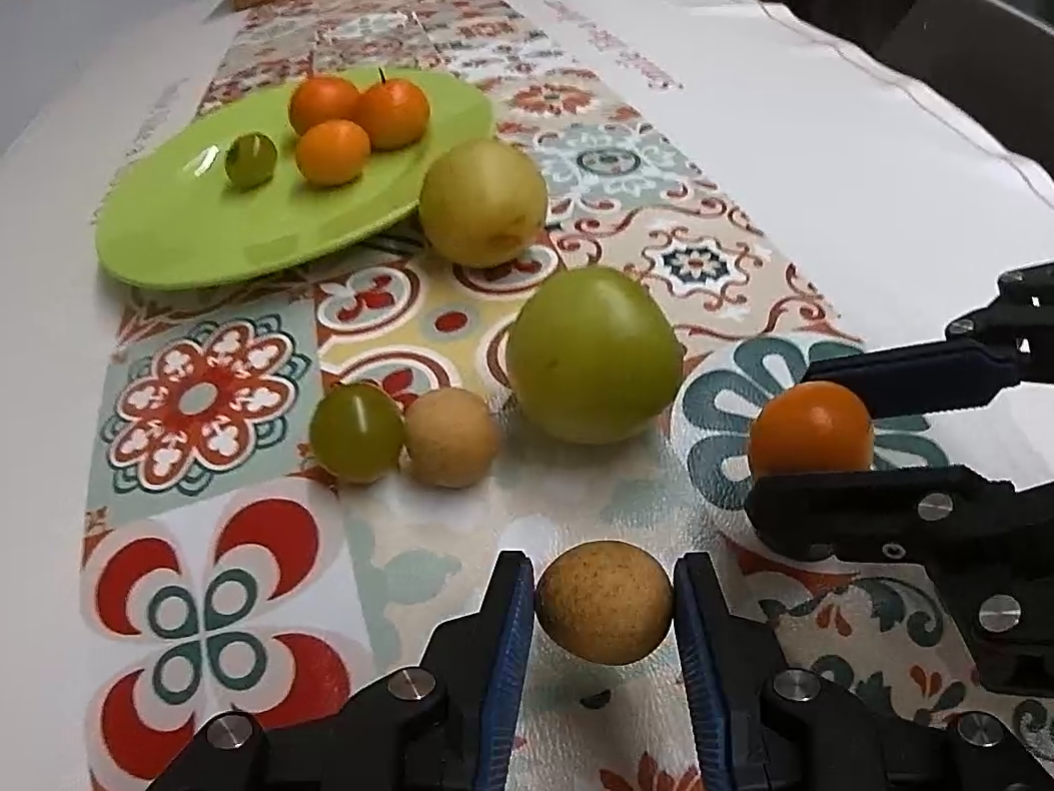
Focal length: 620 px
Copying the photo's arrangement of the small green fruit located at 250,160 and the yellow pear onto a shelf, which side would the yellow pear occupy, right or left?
right
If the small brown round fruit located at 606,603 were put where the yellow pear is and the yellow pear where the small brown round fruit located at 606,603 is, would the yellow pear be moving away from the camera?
no
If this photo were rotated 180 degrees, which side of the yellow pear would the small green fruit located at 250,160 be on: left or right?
right
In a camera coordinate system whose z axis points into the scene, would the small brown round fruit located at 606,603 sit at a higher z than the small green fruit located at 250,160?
no
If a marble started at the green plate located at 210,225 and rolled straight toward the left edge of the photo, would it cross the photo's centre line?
no
